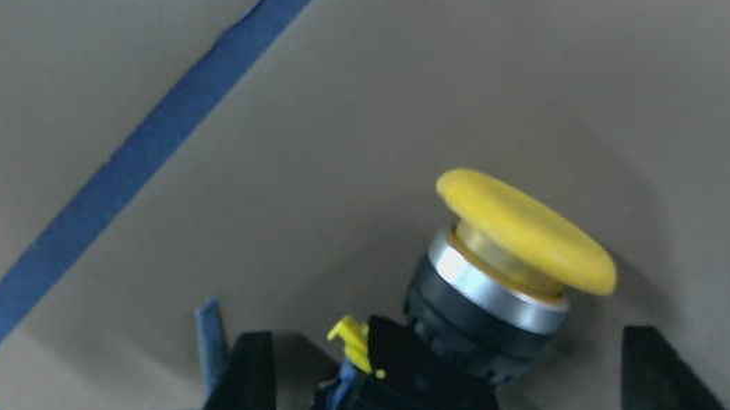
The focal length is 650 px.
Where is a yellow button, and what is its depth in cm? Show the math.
Location: (511, 232)
Edge pixels: (436, 187), (609, 294)
Size in the image = √((609 - 436)² + (294 - 187)²) = 203 px
Actual size ≈ 3.7 cm
Depth = focal length × actual size / size in the image = 650 × 3.7 / 203 = 11.8 cm
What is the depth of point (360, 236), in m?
0.149
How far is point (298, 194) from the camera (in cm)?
14.9
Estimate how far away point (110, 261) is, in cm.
14.9
